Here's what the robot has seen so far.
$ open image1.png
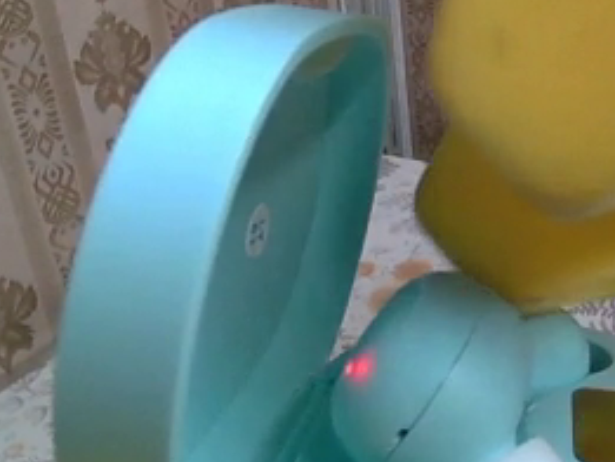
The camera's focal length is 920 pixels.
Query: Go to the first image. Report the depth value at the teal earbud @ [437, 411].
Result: It's about 6 cm away.
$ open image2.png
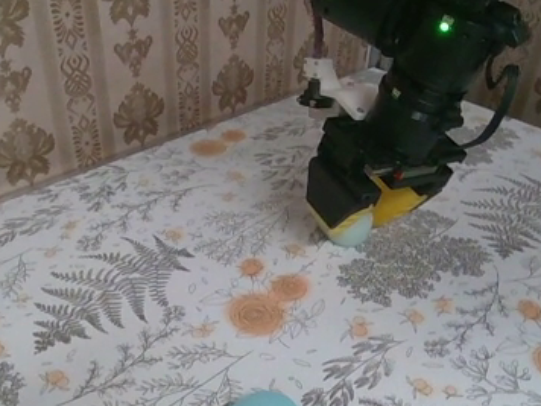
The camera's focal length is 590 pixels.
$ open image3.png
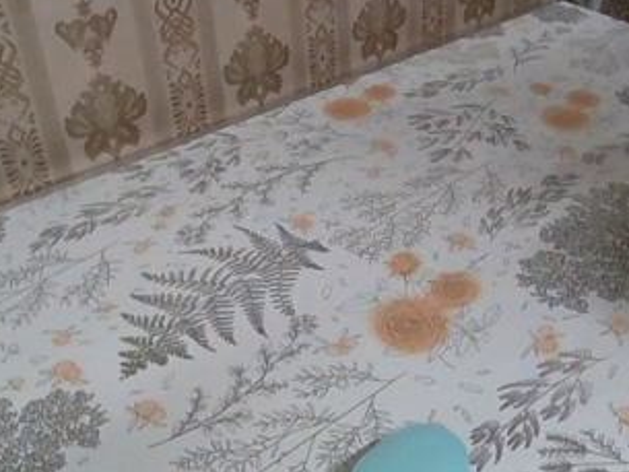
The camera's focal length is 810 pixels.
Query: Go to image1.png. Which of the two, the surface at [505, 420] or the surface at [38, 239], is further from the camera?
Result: The surface at [38, 239] is the farther one.
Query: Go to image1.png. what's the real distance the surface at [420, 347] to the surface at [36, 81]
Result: About 62 cm apart.
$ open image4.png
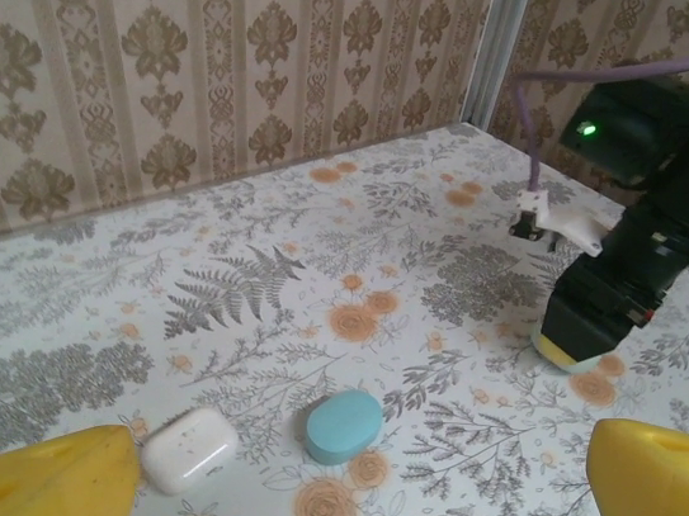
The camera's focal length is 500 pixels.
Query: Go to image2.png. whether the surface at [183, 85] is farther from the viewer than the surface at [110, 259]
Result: Yes.
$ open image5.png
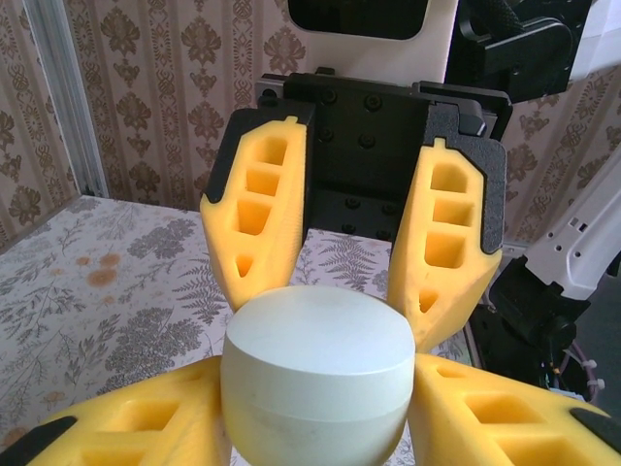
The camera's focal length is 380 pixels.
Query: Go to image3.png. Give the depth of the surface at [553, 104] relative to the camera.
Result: Roughly 68 cm.
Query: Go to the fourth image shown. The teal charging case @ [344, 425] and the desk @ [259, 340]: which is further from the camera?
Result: Probably the desk.
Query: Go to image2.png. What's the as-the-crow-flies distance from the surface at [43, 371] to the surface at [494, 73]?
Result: My estimate is 70 cm.
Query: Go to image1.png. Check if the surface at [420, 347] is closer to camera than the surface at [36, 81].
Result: Yes.
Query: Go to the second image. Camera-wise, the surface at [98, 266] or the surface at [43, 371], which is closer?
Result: Should be the surface at [43, 371].
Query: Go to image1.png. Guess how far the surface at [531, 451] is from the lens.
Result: 7 cm or so.
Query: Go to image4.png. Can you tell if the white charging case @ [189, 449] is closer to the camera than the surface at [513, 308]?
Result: Yes.
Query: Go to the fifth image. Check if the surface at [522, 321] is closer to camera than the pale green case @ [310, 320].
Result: No.
